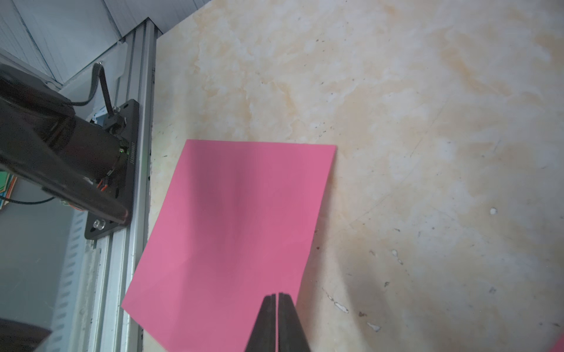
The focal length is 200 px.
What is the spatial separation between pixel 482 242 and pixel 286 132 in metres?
0.163

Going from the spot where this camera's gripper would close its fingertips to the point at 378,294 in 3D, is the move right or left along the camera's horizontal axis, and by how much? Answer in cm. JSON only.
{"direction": "right", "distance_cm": 6.7}

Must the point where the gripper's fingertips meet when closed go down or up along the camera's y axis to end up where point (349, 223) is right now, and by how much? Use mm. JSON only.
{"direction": "up", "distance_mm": 24}

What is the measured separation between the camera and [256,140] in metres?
0.209

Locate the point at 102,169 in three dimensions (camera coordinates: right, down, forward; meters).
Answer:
(-0.225, -0.019, 0.252)

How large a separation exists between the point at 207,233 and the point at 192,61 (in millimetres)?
254

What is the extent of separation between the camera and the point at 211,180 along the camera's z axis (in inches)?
8.48

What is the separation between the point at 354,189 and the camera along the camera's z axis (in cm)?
15.8

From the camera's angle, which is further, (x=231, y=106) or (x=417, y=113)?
(x=231, y=106)

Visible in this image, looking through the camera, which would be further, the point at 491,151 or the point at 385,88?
the point at 385,88

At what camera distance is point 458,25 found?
167 mm

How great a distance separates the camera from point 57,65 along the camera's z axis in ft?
1.457

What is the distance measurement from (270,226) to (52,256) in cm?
32.4

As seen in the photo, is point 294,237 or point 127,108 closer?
point 294,237

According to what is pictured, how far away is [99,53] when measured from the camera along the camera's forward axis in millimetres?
438

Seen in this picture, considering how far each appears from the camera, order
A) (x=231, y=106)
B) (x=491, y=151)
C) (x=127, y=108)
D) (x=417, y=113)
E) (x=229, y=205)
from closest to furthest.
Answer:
(x=491, y=151) → (x=417, y=113) → (x=229, y=205) → (x=231, y=106) → (x=127, y=108)

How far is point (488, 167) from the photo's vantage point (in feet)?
0.429

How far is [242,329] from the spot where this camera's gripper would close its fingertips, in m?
0.086

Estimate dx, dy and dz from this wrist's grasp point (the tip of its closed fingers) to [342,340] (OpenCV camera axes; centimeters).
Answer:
(4.2, 4.6, 3.6)

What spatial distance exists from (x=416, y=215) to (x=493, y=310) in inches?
2.32

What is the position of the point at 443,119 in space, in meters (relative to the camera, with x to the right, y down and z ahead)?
(0.126, -0.047, 0.149)

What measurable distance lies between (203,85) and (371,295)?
0.968 feet

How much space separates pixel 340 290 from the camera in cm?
14.1

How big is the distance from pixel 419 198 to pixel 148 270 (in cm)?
25.9

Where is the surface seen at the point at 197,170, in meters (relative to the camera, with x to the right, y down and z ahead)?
(-0.092, -0.016, 0.227)

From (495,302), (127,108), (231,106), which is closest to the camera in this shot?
(495,302)

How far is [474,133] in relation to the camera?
0.139 m
